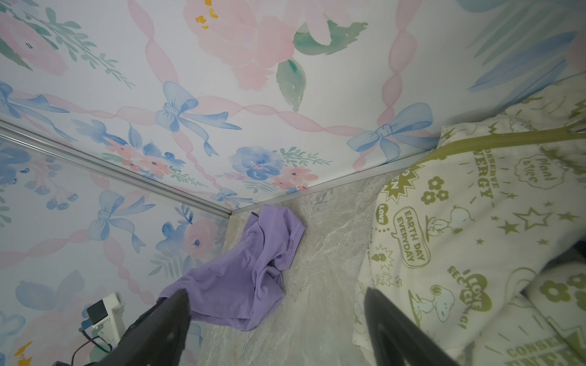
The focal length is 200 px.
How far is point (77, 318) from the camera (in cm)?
53.6
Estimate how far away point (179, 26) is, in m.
0.275
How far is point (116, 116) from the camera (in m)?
0.457
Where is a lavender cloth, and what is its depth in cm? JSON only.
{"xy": [235, 287], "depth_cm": 51.4}
